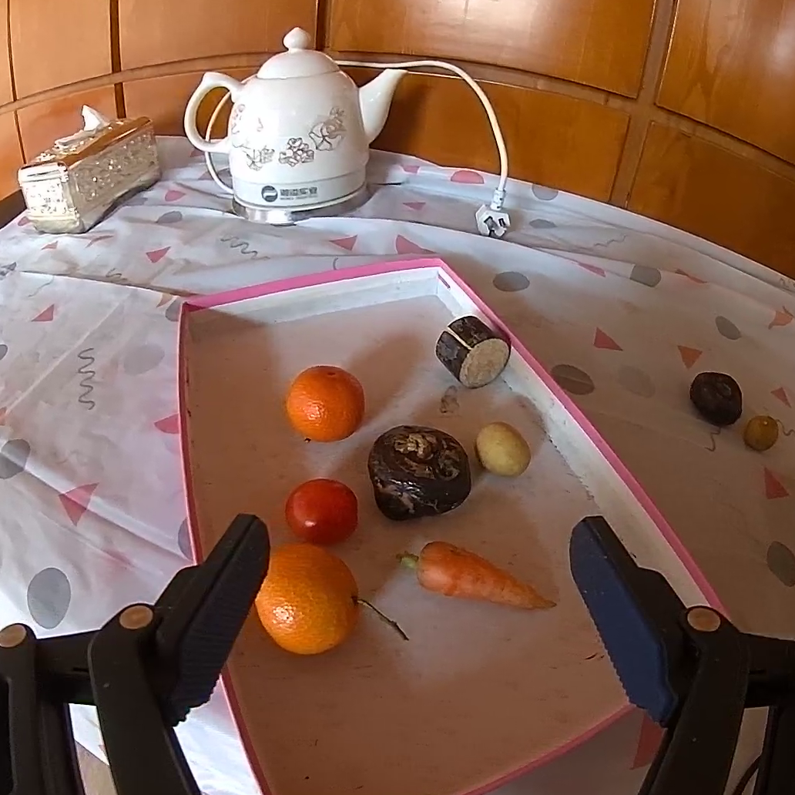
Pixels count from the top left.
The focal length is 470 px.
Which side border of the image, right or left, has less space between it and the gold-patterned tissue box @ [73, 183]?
left

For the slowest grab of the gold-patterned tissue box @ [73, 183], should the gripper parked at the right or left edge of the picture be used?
right

